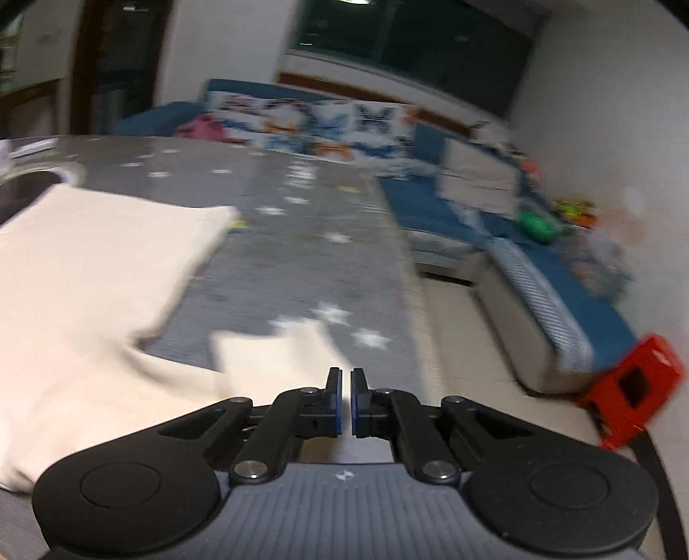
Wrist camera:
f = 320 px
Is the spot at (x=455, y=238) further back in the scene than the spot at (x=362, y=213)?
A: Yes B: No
A: Yes
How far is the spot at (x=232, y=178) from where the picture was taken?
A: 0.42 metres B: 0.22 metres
A: 0.42 metres
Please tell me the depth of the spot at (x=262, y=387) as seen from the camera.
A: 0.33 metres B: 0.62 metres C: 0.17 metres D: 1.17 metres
C: 0.17 metres
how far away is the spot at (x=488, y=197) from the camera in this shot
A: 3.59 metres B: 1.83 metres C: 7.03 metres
B: 1.83 metres
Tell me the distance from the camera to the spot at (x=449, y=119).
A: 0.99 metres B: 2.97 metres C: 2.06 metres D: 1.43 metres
C: 2.06 metres
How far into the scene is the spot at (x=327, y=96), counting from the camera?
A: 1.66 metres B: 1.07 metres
A: 1.66 metres
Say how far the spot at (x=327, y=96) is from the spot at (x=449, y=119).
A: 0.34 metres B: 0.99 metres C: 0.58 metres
B: 0.99 metres
